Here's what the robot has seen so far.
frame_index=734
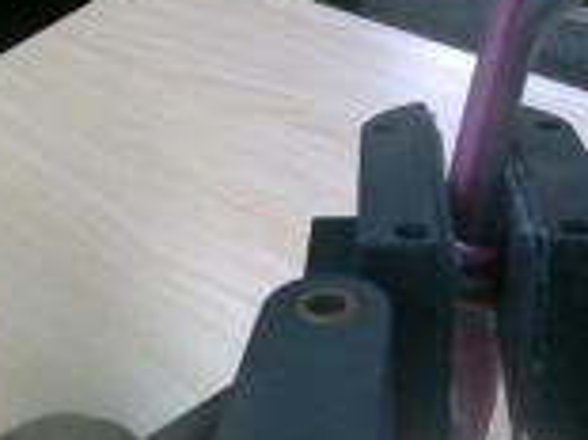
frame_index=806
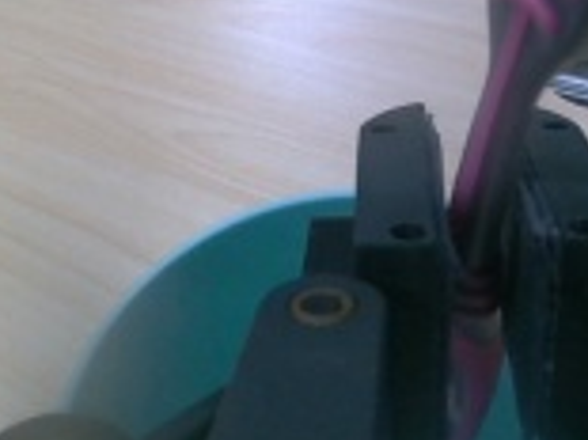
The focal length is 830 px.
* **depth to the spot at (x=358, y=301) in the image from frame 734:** 7 cm.
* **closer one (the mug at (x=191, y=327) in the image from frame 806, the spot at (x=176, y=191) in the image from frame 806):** The mug at (x=191, y=327) in the image from frame 806.
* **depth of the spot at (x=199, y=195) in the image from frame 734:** 48 cm.
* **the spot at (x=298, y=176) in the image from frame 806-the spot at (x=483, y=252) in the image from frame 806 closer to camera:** The spot at (x=483, y=252) in the image from frame 806.
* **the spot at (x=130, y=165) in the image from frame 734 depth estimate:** 51 cm.
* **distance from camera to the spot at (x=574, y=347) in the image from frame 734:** 8 cm.
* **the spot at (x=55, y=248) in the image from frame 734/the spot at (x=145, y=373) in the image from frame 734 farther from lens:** The spot at (x=55, y=248) in the image from frame 734.
